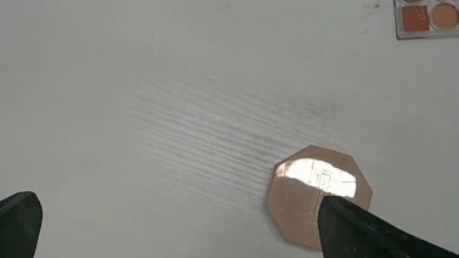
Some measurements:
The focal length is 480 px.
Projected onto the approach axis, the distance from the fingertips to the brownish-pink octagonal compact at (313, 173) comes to 9.6 cm.
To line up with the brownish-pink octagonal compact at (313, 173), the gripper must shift right.
